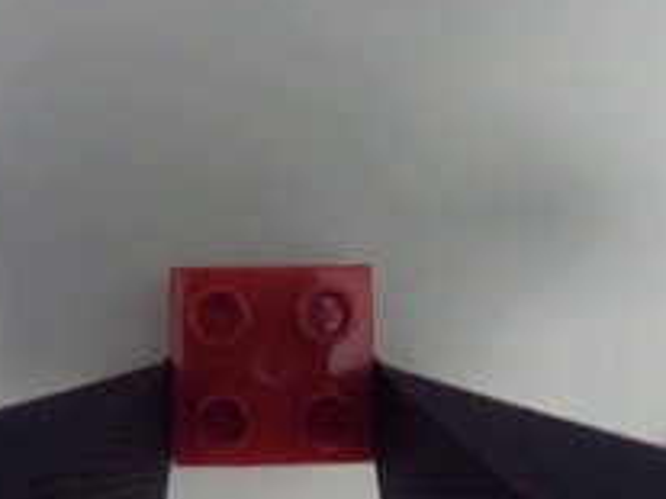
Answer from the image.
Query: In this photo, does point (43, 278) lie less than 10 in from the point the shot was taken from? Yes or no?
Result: yes
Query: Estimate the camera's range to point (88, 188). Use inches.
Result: 5.1 in
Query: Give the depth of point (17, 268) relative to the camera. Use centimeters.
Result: 12.6 cm
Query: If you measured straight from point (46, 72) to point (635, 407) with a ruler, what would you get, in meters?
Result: 0.134 m
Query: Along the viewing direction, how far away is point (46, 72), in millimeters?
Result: 131 mm
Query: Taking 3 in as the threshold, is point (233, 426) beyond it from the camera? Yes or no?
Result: yes
